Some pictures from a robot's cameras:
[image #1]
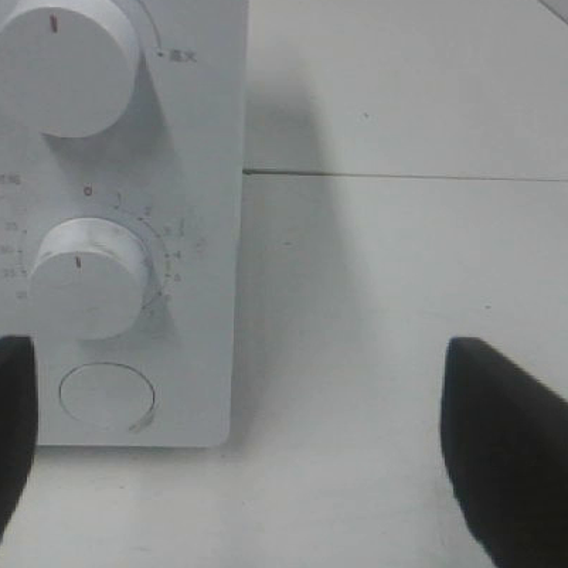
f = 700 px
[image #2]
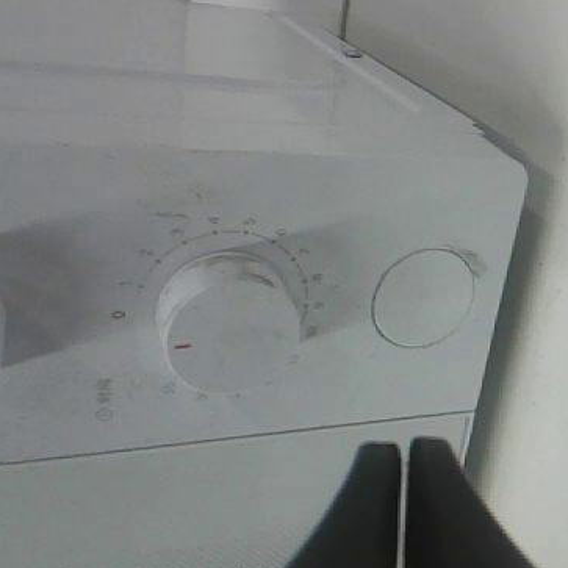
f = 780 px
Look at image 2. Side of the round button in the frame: right.
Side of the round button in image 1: left.
